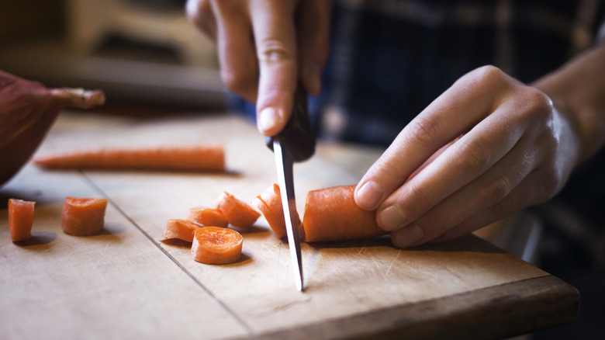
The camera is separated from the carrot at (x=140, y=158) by 42.5 cm.
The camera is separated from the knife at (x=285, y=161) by 34.4 cm.
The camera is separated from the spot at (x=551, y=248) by 49.2 cm.
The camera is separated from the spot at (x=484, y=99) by 32.5 cm.
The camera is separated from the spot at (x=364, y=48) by 51.7 cm.
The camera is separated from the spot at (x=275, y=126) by 35.6 cm.
